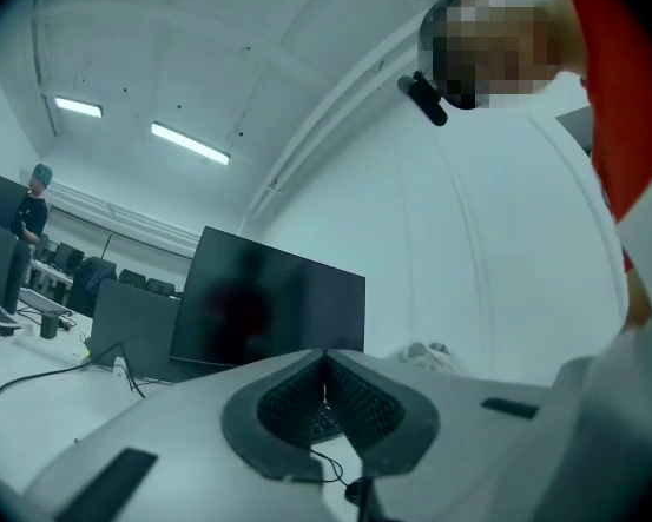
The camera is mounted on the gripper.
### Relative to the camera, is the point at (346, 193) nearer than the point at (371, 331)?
No.

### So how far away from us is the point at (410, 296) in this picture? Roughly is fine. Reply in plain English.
It's about 30 inches away.

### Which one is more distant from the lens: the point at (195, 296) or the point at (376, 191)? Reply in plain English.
Looks like the point at (376, 191).

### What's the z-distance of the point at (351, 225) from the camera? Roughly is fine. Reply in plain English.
The camera is 50 inches from the point at (351, 225).

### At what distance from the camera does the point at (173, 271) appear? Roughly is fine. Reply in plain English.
113 inches.

